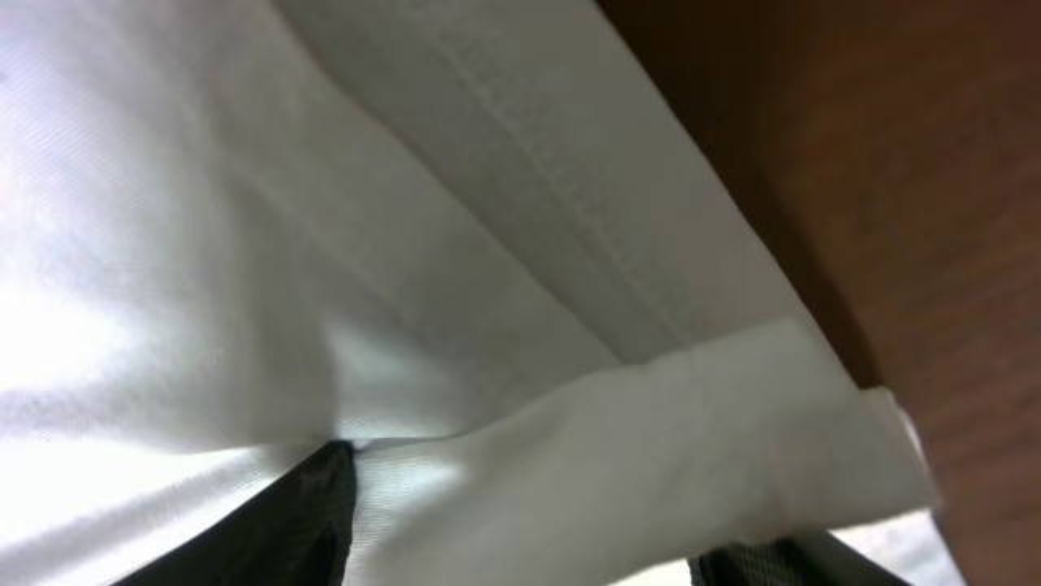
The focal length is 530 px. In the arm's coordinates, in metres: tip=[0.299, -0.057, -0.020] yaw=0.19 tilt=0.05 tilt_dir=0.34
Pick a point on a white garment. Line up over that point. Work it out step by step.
White garment: at (370, 217)
Where the gripper would land: (514, 484)
Error right in the picture ≈ -0.019 m
Error up in the picture ≈ 0.050 m
Picture right, in the arm's axes = (cos(yaw), sin(yaw)) = (cos(0.19), sin(0.19)) = (0.982, 0.189)
Picture up, in the arm's axes = (-sin(yaw), cos(yaw)) = (-0.189, 0.982)
Move = error right × picture right + error up × picture up = -0.019 × (0.982, 0.189) + 0.050 × (-0.189, 0.982) = (-0.028, 0.046) m
Target = tip + move = (0.299, -0.057) + (-0.028, 0.046) = (0.271, -0.011) m
Distance to move = √((-0.028)² + 0.046²) = 0.054 m
Lined up before moving (within 0.02 m)? 0.054 ≥ 0.02, so no
